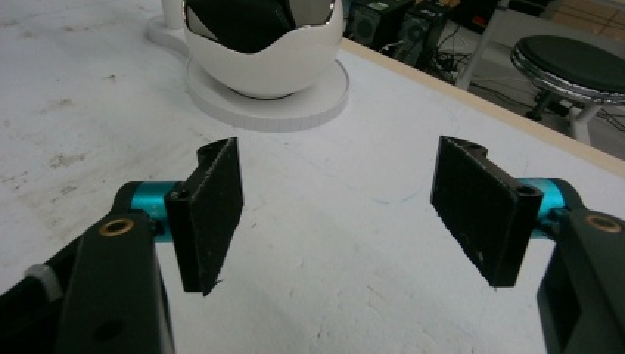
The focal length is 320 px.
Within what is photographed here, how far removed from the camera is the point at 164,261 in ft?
0.618

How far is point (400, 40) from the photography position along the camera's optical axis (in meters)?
1.588

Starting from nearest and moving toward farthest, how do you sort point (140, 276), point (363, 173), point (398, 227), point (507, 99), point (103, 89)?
point (140, 276) < point (398, 227) < point (363, 173) < point (103, 89) < point (507, 99)

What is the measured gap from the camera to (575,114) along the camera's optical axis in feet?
5.236

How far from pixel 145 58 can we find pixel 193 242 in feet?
1.097

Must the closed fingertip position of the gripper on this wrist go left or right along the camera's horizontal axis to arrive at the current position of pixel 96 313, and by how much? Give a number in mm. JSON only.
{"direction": "left", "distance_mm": 43}

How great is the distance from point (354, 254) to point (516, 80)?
2.150 meters

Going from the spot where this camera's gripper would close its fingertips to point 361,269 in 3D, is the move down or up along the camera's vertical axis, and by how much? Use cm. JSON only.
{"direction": "down", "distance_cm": 5.2}

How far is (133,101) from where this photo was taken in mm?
288

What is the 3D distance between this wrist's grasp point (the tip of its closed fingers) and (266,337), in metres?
0.102

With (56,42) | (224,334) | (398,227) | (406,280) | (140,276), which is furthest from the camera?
(56,42)

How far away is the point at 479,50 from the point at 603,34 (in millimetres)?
454

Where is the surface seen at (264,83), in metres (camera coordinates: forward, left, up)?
(0.260, 0.039, 0.075)

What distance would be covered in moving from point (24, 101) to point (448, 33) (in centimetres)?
229.6

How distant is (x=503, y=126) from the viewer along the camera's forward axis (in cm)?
34.2

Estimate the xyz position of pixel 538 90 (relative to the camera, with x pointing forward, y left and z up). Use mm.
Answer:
(1837, -1310, 496)

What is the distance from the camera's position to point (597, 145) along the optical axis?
152.5 cm

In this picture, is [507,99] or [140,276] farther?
[507,99]

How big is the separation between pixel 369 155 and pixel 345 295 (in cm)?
13.0

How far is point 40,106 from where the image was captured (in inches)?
10.47

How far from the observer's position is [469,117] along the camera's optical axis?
1.134 ft

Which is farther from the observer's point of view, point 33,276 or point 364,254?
point 364,254

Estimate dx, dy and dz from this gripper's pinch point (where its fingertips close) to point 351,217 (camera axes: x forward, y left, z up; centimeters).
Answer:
(11.8, -1.9, -2.3)

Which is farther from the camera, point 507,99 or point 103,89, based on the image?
point 507,99

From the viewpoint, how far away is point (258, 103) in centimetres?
28.7

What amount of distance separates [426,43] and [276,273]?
1.652m

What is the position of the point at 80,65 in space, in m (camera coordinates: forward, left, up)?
(0.314, 0.229, 0.110)
